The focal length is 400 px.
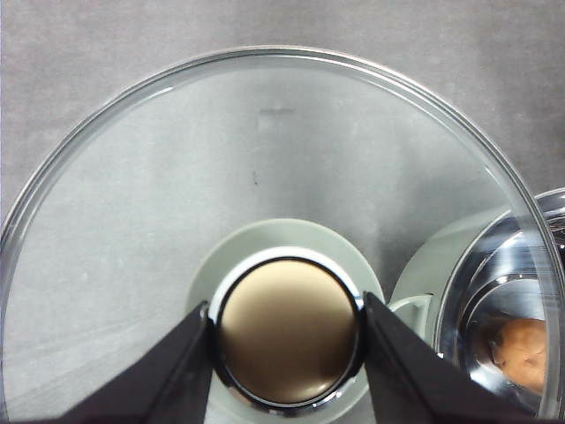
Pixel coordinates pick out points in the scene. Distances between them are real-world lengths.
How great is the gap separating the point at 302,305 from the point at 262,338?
1.4cm

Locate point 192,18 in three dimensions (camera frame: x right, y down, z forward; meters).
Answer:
(-0.115, -0.220, 0.461)

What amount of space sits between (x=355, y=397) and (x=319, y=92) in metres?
0.367

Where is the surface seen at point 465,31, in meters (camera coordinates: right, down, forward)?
(0.195, -0.205, 0.459)

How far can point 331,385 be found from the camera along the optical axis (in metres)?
0.106

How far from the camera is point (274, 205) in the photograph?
1.350ft

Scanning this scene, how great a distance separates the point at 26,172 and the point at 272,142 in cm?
25.6

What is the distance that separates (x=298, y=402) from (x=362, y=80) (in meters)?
0.137

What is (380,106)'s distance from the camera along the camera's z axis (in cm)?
43.9

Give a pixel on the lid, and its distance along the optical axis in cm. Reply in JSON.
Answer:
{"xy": [265, 176], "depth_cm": 41.9}

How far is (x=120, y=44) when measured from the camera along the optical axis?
452 mm

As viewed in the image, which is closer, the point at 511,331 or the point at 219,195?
the point at 511,331

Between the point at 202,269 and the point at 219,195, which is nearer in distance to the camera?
the point at 202,269

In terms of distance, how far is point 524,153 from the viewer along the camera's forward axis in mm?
426

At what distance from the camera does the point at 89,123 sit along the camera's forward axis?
0.167m

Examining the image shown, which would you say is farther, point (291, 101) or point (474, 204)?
point (291, 101)

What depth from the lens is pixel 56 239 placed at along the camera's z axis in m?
0.401

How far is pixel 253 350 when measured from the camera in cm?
10.7
